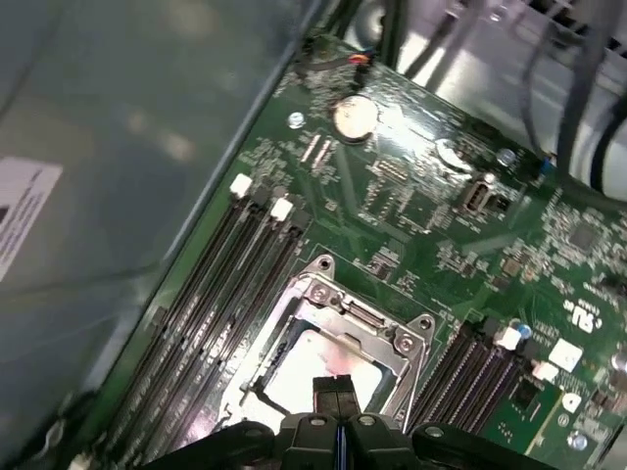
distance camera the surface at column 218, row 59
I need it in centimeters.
12.3 cm
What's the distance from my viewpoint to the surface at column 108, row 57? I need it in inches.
3.1 in
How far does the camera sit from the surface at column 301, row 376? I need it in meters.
0.179 m
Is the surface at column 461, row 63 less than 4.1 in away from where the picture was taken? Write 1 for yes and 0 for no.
0
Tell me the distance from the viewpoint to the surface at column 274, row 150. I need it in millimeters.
185 mm
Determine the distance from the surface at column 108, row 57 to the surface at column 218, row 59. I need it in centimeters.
5.0 cm
